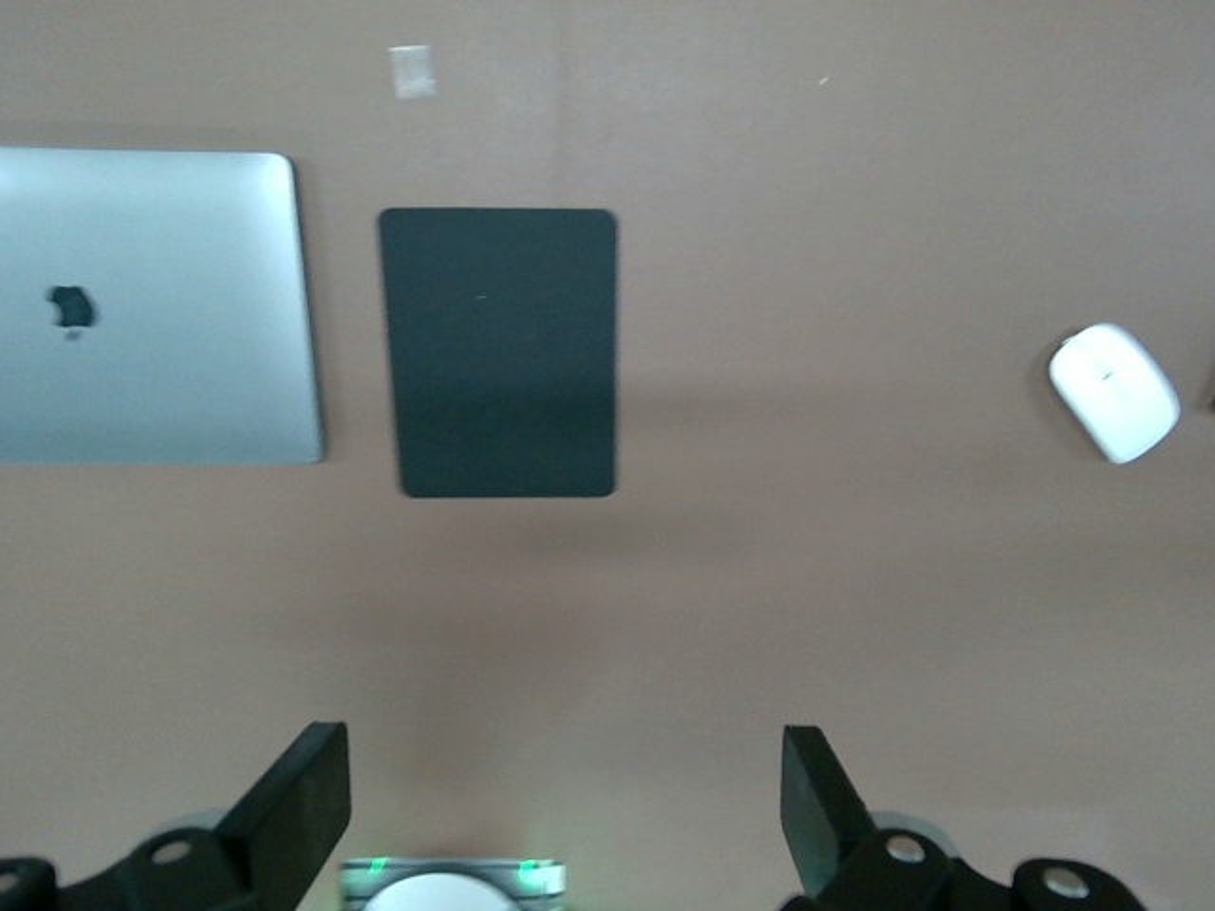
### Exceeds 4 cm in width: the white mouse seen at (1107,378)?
Yes.

